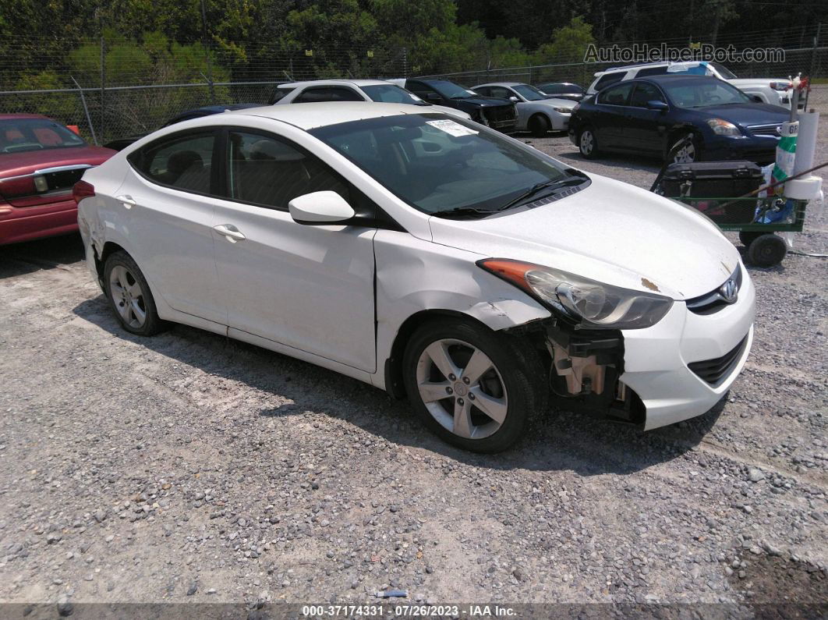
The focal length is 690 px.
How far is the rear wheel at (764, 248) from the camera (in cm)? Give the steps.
Edge pixels: (746, 250), (787, 250)
True span ~ 34.2 cm
Apparent span = 787 - 746 = 41 px
Depth = focal length * true span / apparent span = 690 * 34.2 / 41 = 575.6 cm
